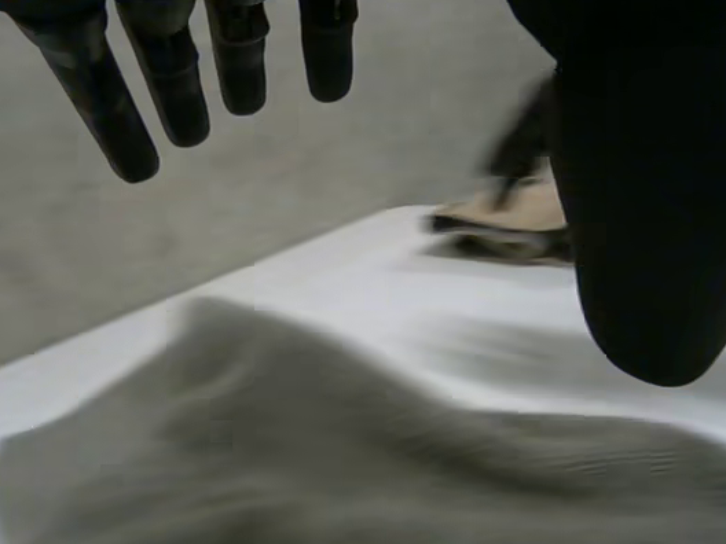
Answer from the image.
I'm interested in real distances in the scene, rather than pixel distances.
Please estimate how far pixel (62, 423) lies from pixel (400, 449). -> ~0.283 m
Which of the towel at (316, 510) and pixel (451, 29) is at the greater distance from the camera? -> pixel (451, 29)
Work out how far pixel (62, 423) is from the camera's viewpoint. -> ~0.416 m
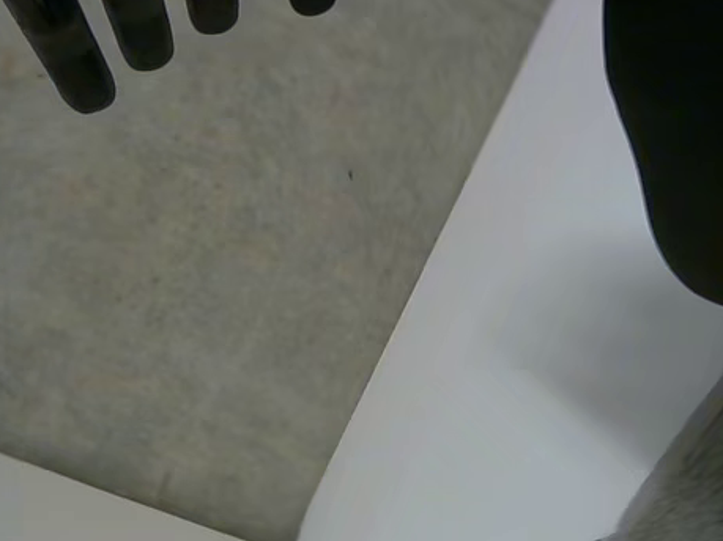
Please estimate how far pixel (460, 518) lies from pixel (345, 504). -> ~0.193 m
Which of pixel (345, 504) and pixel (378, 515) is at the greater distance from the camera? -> pixel (345, 504)
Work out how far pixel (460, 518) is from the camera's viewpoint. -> ~0.338 m
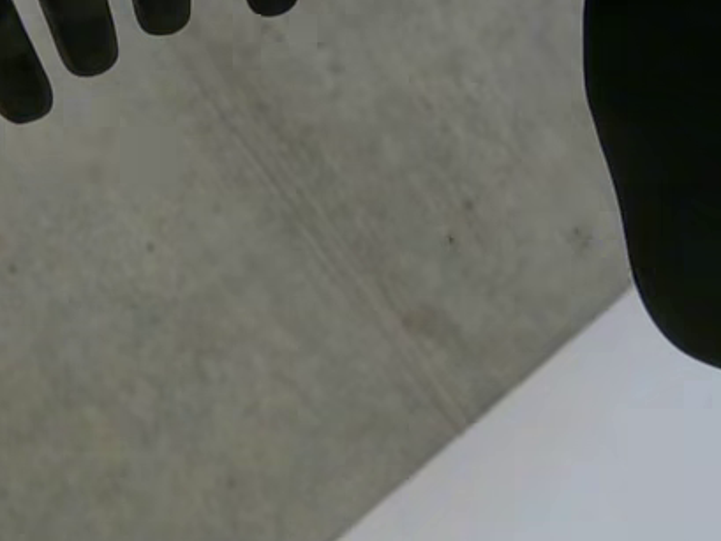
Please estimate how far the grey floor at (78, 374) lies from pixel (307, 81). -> ~0.347 m
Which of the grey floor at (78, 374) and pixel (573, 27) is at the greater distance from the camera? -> pixel (573, 27)
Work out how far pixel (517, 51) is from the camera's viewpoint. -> ~0.723 m
